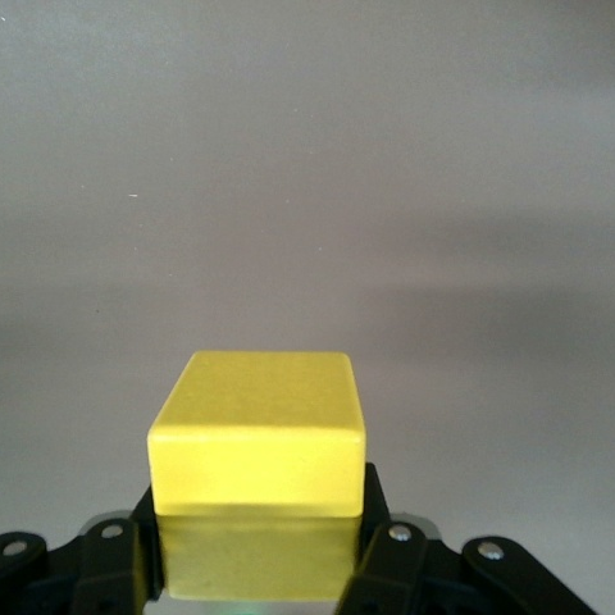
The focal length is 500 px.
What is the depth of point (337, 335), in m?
0.433
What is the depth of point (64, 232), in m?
0.404
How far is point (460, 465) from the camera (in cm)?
48.3
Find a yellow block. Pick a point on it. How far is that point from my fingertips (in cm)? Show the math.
Where the fingertips would meet: pixel (272, 490), depth ≈ 16.4 cm
Yellow block: pixel (258, 432), depth ≈ 10.9 cm
Ahead = object depth − fingertip depth = 10.9 − 16.4 = -5.5 cm
Right of the fingertips ≈ 0.0 cm
Down from the fingertips ≈ -3.3 cm
Distance = √(ahead² + right² + down²) = √((-5.5)² + 0.0² + (-3.3)²) = 6.4 cm
